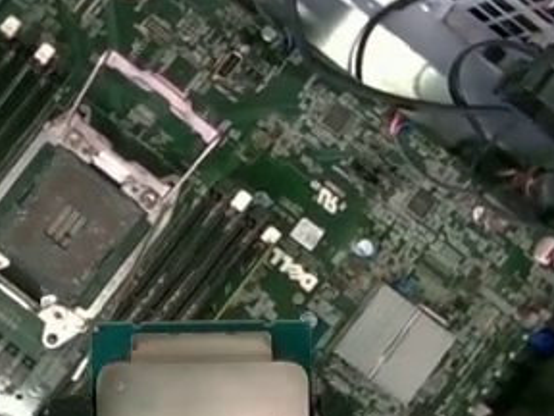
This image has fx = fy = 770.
Q: Depth of the socket at (64,218) from the viewer? Round it. Say it as you would aloud.
A: thirty-six centimetres
Q: Estimate the real-world distance between the socket at (64,218) and pixel (426,153). Round it. Say it as you would aloud.
A: eighteen centimetres
Q: 61 centimetres — is pixel (70,339) closer than that to the camera?
A: yes
Q: Depth of pixel (426,153) from the viewer? Round it. Say it as you would aloud.
A: thirty-nine centimetres
Q: How far is pixel (181,253) from me, looking through this camera? Round it. Say it as you would aloud.
A: thirty-seven centimetres
Q: What is the distance between the camera and pixel (537,6)? Round it. Say it as you would aloud.
A: thirty-four centimetres
Q: How far does the camera sit from pixel (522,147)? Round it. Say it as you would aloud.
A: thirty-nine centimetres
